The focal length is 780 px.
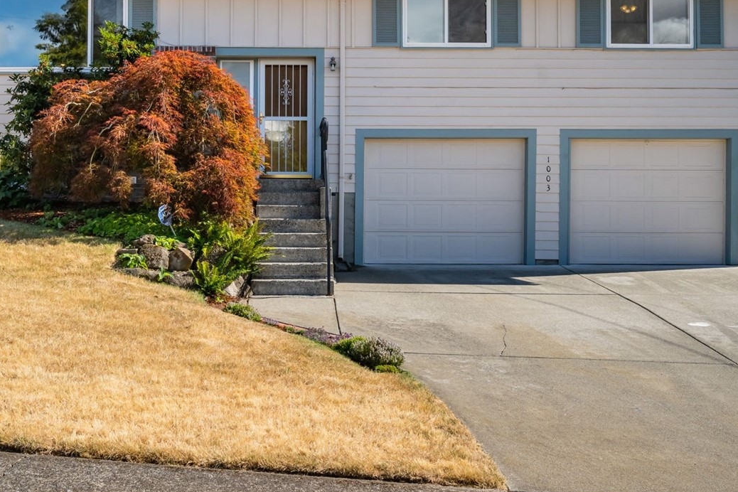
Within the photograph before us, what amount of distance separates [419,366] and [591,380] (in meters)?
1.44

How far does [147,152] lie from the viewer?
9.35m

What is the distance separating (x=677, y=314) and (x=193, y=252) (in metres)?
5.73

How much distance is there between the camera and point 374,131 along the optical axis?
502 inches

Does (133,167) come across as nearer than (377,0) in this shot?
Yes

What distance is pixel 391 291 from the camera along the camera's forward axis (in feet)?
33.8

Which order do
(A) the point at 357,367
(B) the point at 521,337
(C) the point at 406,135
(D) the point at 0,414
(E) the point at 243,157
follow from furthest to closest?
(C) the point at 406,135, (E) the point at 243,157, (B) the point at 521,337, (A) the point at 357,367, (D) the point at 0,414

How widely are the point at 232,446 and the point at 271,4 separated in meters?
9.61

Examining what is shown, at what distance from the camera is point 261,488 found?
4.17m

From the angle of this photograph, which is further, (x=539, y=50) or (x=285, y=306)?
(x=539, y=50)

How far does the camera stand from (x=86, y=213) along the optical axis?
409 inches

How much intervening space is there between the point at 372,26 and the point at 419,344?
6.86 m

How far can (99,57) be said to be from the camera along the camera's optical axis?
1145cm

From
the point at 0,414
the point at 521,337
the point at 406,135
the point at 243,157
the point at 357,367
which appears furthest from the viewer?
the point at 406,135

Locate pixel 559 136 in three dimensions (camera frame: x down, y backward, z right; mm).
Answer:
(-1810, -13009, 3102)

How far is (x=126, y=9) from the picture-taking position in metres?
12.5

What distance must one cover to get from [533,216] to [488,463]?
344 inches

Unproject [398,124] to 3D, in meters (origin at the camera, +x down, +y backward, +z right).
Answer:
(-1.99, -12.78, 0.47)

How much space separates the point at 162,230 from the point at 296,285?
1811 millimetres

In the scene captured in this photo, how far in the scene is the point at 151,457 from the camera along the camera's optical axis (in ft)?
14.5

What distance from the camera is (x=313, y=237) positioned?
1069cm

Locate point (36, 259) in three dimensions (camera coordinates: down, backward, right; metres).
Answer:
(0.15, -8.59, -3.76)
